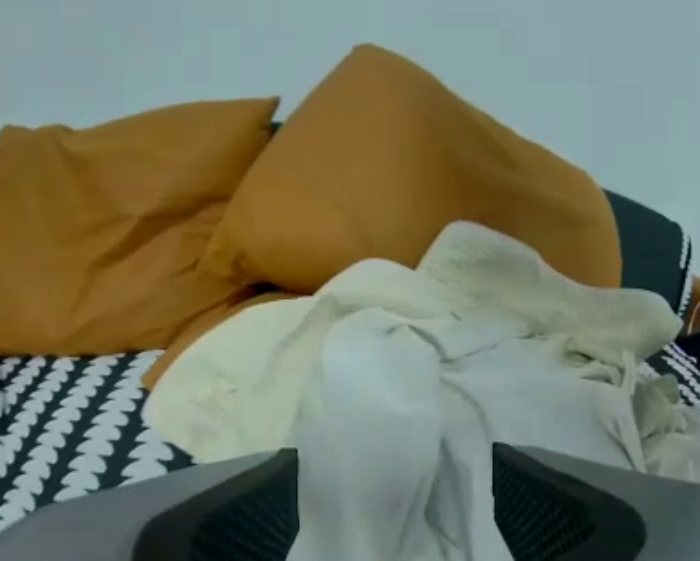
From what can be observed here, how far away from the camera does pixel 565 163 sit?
0.318m

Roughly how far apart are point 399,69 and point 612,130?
51.0cm

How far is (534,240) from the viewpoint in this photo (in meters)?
0.240

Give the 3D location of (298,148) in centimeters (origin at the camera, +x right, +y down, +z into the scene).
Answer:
(-5.0, -12.5, 25.2)

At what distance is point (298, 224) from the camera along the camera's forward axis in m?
0.234

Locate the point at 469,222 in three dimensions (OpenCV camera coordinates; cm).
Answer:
(10.9, -5.5, 23.5)

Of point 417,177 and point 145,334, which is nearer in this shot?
point 417,177

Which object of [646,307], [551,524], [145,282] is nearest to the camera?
[551,524]

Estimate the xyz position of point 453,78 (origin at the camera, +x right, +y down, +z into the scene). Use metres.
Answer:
(0.170, -0.367, 0.414)

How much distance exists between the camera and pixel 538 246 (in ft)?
0.786

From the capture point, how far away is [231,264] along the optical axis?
0.248 metres

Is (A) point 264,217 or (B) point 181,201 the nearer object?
(A) point 264,217

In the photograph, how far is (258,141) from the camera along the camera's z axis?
0.366 m

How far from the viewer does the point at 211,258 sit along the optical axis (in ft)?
0.829

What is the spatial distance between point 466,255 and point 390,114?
17.3 centimetres

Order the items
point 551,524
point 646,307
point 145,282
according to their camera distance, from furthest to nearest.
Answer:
point 145,282 → point 646,307 → point 551,524

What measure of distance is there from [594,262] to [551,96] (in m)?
0.386

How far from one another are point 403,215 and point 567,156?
492 millimetres

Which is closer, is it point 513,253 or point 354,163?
point 513,253

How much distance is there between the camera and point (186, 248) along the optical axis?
1.038 feet

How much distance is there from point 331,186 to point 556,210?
0.820 feet

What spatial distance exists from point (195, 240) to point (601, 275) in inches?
19.63

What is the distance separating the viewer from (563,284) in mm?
201
